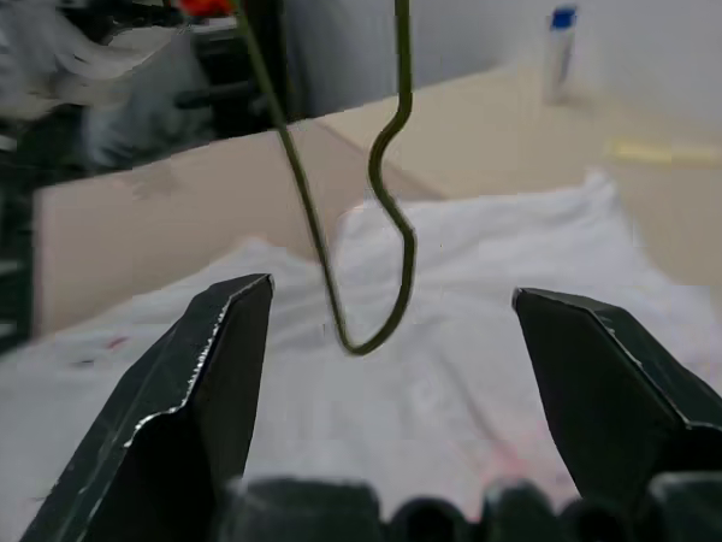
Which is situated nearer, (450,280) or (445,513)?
(445,513)

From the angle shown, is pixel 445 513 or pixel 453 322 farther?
pixel 453 322

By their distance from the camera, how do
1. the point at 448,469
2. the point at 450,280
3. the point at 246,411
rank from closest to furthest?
the point at 246,411
the point at 448,469
the point at 450,280

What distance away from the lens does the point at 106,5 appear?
0.686ft

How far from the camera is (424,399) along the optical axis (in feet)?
0.941

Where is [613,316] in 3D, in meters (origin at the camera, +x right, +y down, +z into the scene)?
(0.040, 0.007, 0.075)

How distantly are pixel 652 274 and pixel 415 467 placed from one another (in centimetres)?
26.4

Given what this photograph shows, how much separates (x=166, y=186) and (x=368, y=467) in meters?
0.473

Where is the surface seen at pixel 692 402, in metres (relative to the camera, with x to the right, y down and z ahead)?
(0.042, 0.017, 0.061)

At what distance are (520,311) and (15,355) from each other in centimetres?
37.7

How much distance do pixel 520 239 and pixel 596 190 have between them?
4.62 inches

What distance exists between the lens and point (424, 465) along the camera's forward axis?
0.834ft

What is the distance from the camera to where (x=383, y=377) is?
30.6cm

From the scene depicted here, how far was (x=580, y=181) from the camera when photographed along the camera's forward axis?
523mm

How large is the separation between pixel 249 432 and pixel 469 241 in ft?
1.201

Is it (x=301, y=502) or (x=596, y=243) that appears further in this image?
(x=596, y=243)

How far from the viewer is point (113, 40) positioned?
8.44 inches

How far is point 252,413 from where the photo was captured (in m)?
0.081

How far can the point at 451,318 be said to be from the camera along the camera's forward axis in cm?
33.7

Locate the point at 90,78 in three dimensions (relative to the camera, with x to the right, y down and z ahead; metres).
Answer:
(-0.146, -0.104, 0.251)

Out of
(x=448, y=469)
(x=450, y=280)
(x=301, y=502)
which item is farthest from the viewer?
(x=450, y=280)

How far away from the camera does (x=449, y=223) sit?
44.8 cm

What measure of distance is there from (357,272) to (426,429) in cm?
17.0
